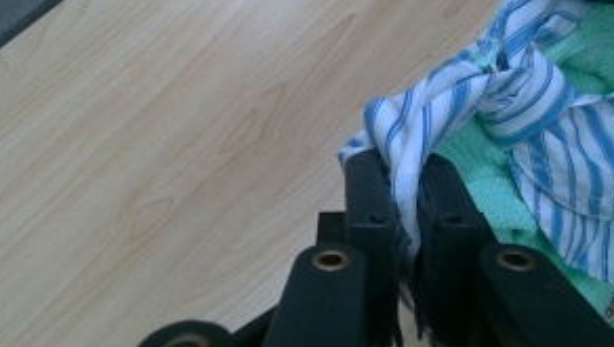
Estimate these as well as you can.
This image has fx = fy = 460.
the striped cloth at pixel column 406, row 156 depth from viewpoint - 3.5 in
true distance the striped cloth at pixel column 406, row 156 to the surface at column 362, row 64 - 8.5 in
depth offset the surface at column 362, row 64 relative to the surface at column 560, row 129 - 7.5 in
